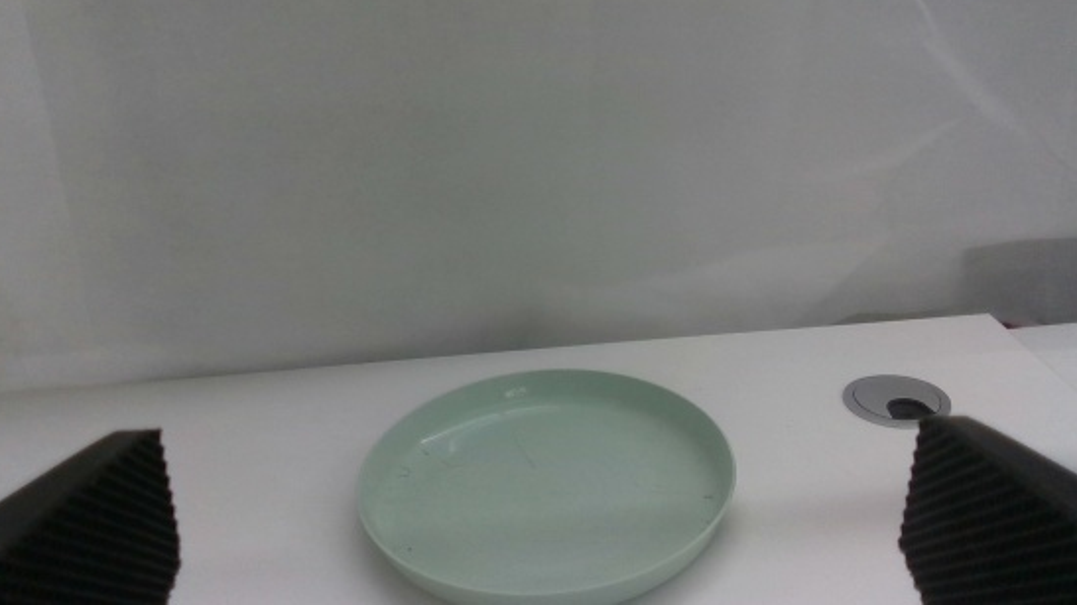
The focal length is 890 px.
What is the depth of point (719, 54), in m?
0.570
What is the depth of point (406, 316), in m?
0.616
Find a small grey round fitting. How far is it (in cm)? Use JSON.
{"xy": [892, 401], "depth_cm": 50.7}
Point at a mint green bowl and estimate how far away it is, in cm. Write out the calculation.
Pixel: (546, 485)
Edges: (359, 487), (733, 487)
Size in the image = 733 - 359 = 374 px
Actual size ~ 18.3 cm
Distance from the camera = focal length * actual size / size in the image = 890 * 18.3 / 374 = 43.5 cm
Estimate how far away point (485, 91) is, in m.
0.563
